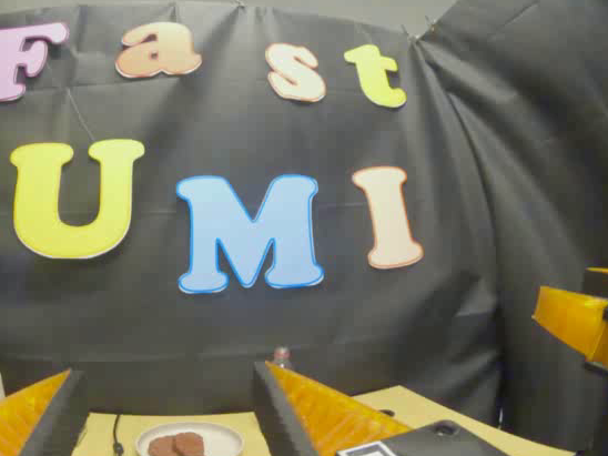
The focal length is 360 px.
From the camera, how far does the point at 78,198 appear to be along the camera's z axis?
73.1 cm

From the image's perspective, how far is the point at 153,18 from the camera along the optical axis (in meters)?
0.920

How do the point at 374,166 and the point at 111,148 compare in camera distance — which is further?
the point at 374,166

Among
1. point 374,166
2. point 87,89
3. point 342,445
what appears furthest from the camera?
point 374,166

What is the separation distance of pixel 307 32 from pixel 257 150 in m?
0.595

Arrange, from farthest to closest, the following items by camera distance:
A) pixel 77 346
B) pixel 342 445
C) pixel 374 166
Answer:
pixel 374 166 > pixel 77 346 > pixel 342 445

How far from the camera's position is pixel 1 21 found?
0.684 metres

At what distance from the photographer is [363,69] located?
1.144 m

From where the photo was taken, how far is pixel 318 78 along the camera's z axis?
3.507 feet

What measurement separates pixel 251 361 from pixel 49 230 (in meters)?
0.626

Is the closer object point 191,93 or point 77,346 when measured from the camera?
point 77,346

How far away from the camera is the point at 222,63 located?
956mm

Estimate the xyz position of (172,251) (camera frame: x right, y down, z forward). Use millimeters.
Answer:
(-312, 65, 803)

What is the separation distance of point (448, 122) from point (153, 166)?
1021 millimetres

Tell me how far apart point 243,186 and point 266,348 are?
474 millimetres

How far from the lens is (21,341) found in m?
0.602

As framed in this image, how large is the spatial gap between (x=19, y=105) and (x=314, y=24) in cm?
106.4

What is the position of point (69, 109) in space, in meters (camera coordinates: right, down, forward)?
(-0.606, -0.377, 0.750)

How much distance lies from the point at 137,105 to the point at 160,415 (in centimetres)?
94.0

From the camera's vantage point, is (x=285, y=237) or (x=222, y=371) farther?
(x=285, y=237)

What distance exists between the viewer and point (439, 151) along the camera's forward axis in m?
1.139

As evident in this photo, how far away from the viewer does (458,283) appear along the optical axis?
1.064 m

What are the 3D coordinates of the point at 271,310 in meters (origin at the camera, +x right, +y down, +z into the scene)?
(-0.073, 0.231, 0.869)
